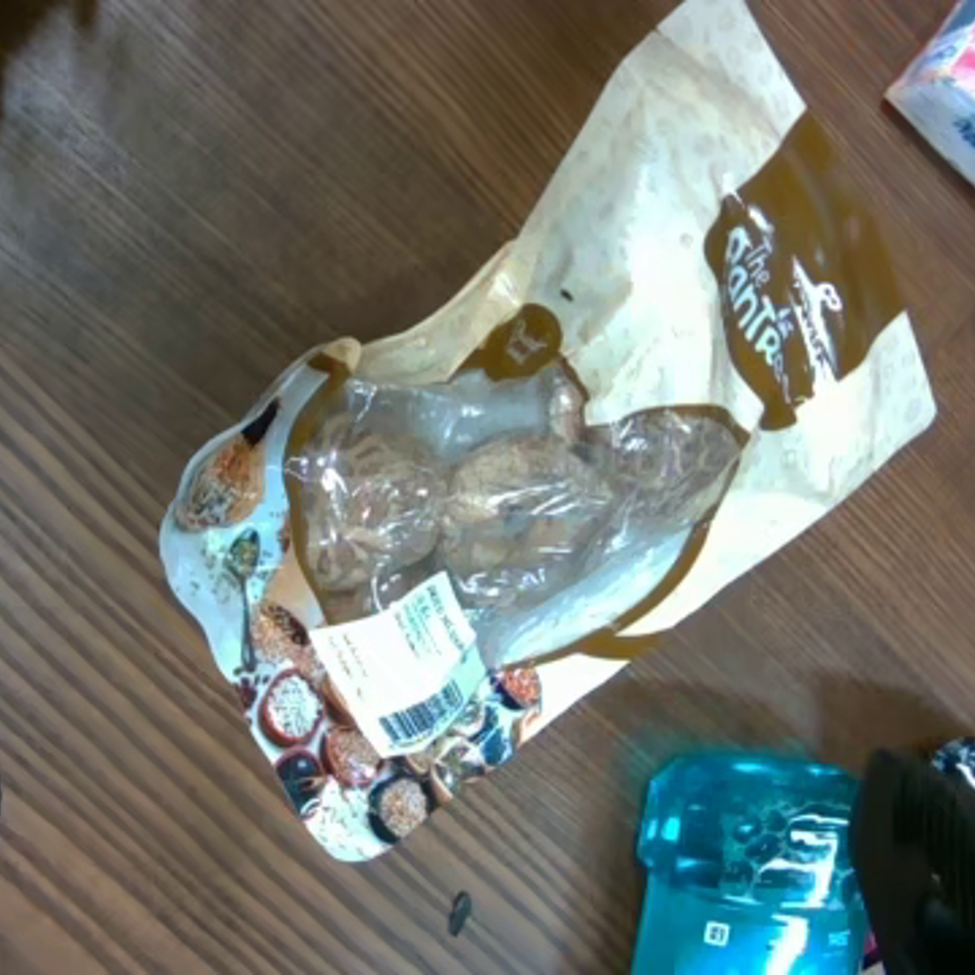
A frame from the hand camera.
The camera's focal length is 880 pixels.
To pick up the white barcode sticker, how wide is it across? I need it in cm. -> 3.7
Distance of the snack bag at pixel [507, 478] from the lens? I need it in cm. -> 21.7
